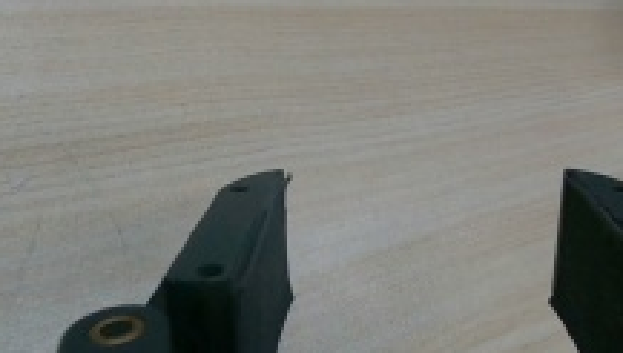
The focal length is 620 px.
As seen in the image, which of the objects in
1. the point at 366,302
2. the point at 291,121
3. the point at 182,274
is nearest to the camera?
the point at 182,274

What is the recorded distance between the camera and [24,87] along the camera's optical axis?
0.432ft

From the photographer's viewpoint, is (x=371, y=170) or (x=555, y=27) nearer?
(x=371, y=170)

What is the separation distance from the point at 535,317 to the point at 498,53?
0.11 meters

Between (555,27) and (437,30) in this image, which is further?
(555,27)

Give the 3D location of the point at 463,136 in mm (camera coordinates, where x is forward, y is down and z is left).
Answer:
(180, -12, -45)

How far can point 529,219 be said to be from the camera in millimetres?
169

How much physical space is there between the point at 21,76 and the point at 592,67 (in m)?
0.21

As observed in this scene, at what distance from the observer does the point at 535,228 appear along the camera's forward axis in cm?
16.7

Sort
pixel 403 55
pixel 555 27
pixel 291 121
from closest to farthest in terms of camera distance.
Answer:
pixel 291 121
pixel 403 55
pixel 555 27

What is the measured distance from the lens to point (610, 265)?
78mm

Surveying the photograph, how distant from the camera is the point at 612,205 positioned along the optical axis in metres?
0.08

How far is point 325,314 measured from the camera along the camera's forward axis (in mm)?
126

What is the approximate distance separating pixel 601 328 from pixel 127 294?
7.9 centimetres

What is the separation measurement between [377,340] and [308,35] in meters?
0.09

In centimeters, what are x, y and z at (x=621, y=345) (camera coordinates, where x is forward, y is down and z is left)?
(7.6, 2.2, -4.0)

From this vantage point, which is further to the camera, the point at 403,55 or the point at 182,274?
the point at 403,55

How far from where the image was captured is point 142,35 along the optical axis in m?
0.15

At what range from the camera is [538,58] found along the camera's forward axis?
0.745 feet

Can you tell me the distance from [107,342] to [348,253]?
78mm

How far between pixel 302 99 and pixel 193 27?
3.3 cm

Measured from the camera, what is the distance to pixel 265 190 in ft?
0.31

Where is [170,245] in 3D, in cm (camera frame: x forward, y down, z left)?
(12.3, 1.3, 2.7)
